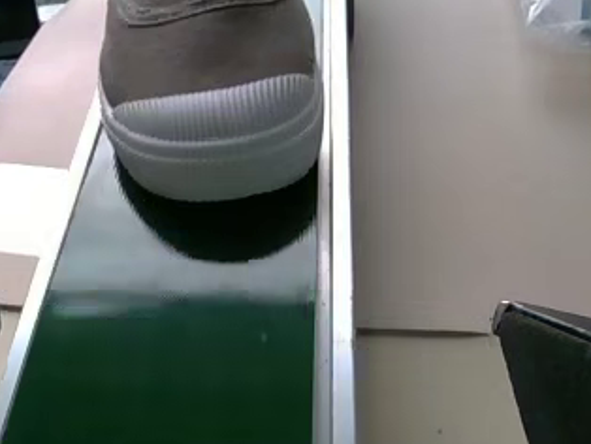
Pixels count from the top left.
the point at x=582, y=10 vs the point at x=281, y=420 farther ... the point at x=582, y=10
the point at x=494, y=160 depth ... 337 mm
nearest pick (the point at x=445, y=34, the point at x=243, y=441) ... the point at x=243, y=441
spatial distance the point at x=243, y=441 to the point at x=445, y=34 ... 302 mm
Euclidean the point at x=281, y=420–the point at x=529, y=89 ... 254 mm
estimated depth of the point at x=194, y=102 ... 215 mm
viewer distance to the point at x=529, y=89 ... 372 mm
